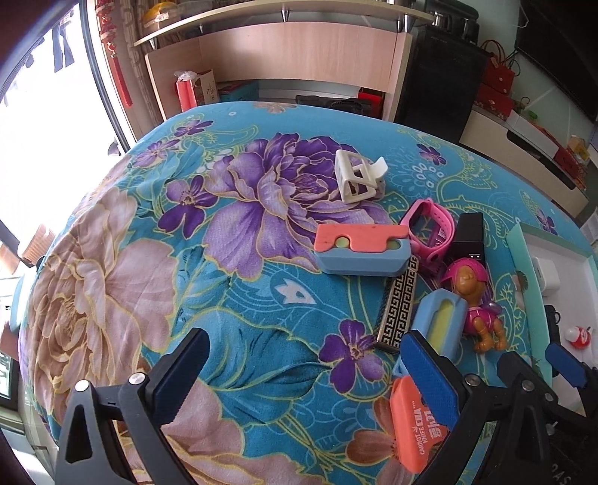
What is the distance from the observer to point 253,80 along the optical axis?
1179 mm

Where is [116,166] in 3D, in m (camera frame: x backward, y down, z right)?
(-0.247, -0.151, -0.292)

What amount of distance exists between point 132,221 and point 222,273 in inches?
5.21

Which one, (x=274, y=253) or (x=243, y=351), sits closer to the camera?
(x=243, y=351)

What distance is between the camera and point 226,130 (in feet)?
0.934

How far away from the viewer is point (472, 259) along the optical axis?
5.80 inches

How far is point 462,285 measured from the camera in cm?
13.7

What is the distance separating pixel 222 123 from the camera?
298 millimetres

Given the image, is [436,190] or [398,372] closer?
[398,372]

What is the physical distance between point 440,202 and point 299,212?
0.520ft

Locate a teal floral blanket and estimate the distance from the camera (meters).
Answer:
[262, 317], 0.153 meters

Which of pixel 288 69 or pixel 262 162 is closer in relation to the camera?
pixel 262 162

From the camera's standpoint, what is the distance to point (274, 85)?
125.2 cm

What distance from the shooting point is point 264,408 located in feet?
0.397

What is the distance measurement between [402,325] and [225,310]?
123mm

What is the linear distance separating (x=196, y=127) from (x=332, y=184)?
0.852 feet

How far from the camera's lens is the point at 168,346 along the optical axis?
5.44 inches

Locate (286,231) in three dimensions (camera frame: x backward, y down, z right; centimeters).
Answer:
(-19.2, -2.6, -1.4)
